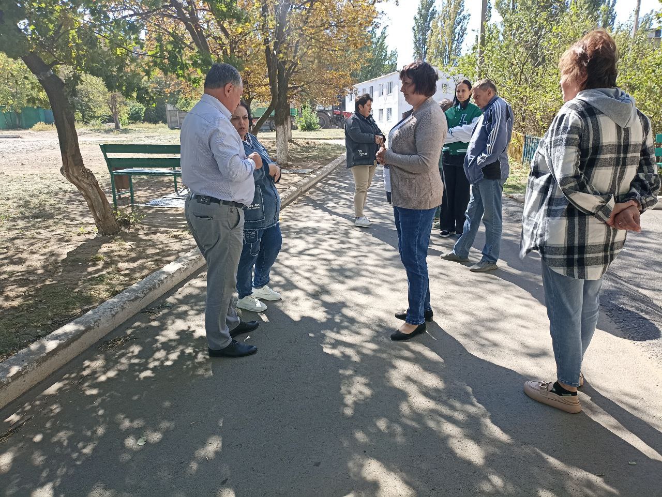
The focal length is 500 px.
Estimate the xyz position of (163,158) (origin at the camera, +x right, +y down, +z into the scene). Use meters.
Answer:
(-2.85, -1.53, 8.40)

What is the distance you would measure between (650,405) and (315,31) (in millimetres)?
11979

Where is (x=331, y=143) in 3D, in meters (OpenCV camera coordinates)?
(0.04, -5.50, 25.92)

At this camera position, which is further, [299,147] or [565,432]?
[299,147]

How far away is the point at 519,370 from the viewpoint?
134 inches

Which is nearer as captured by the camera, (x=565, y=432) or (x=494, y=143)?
(x=565, y=432)

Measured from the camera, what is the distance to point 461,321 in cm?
420

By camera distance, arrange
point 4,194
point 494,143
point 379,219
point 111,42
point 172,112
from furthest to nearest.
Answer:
point 172,112
point 4,194
point 379,219
point 111,42
point 494,143

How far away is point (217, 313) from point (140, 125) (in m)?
47.0

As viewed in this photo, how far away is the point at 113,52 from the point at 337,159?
11.9 metres

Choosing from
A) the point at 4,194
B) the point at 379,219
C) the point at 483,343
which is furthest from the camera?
the point at 4,194

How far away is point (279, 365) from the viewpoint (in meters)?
3.52

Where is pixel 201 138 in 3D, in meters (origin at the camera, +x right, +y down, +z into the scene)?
(-0.80, -0.68, 3.06)

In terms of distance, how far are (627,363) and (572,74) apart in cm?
210

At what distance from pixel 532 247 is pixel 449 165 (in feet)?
13.0

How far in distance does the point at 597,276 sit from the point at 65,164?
629cm

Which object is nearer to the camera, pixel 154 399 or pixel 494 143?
pixel 154 399

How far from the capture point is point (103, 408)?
307cm

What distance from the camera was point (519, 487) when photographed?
2.34 meters

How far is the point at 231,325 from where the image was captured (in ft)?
13.1

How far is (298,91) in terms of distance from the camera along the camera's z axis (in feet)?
69.7

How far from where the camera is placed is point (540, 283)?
200 inches

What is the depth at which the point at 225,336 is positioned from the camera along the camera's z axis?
362 centimetres
